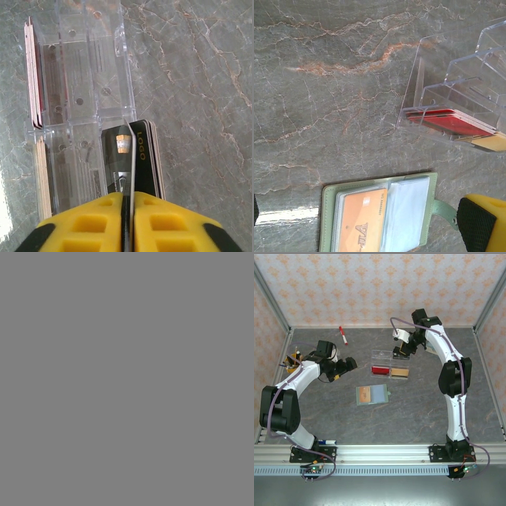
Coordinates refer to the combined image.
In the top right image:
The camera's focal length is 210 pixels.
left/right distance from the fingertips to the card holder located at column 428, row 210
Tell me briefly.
Probably 9 centimeters right.

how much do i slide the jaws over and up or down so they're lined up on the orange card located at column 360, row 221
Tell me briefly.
0 centimeters right and 11 centimeters down.

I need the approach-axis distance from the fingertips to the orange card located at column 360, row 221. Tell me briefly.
8 centimeters ahead.

